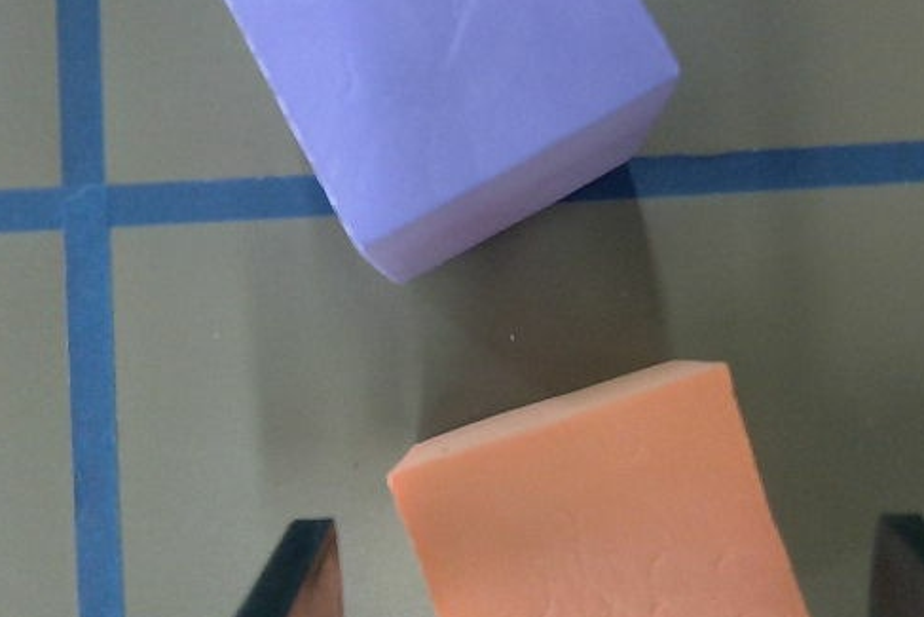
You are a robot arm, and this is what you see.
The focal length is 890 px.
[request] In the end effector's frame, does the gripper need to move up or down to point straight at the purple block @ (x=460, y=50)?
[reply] up
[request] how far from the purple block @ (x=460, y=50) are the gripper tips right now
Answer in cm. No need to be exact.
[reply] 9cm
